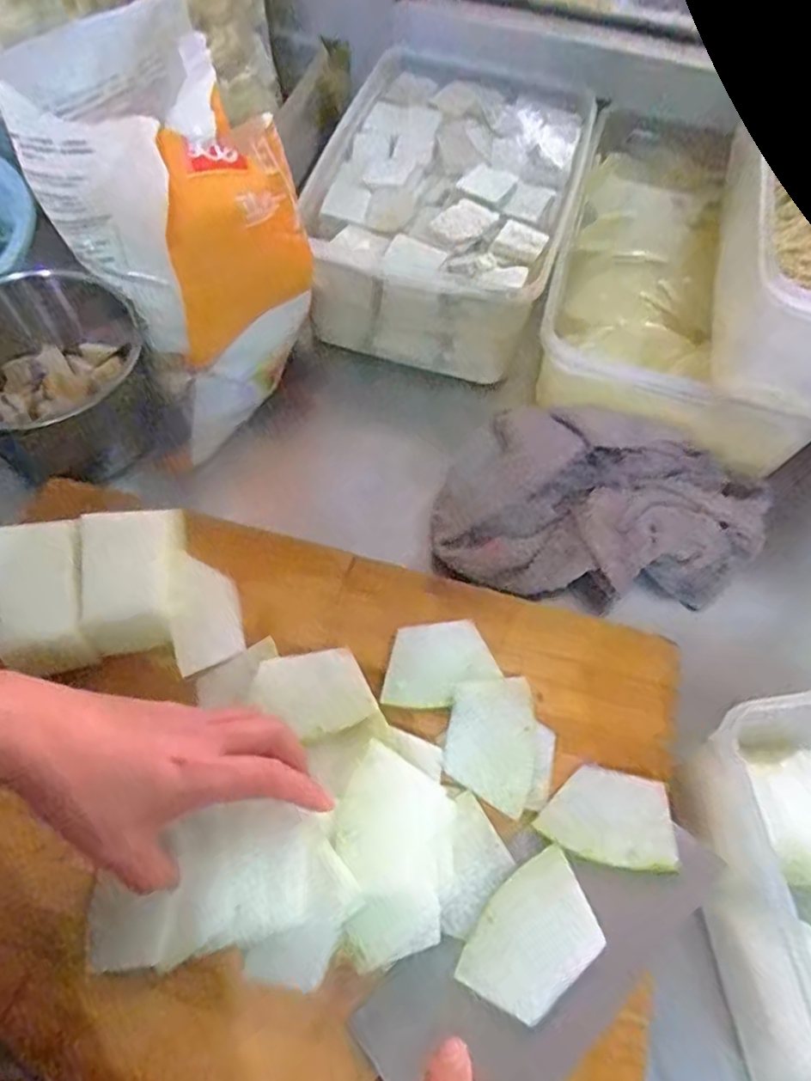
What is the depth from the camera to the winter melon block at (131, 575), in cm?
40.2
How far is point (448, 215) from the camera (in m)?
0.525
